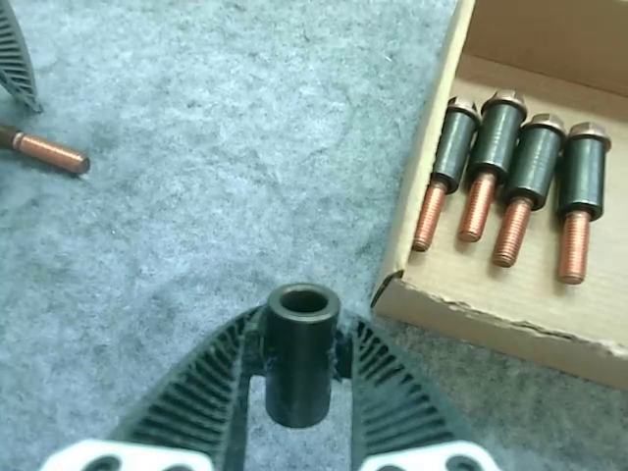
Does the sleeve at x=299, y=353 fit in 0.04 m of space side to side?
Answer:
yes
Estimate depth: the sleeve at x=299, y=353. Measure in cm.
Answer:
11.1 cm
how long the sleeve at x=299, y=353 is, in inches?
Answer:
1.5 in
